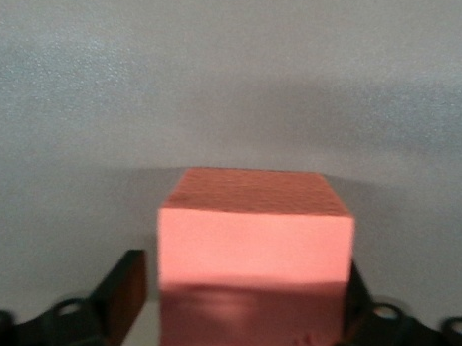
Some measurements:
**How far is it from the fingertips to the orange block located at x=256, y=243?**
about 5.4 centimetres

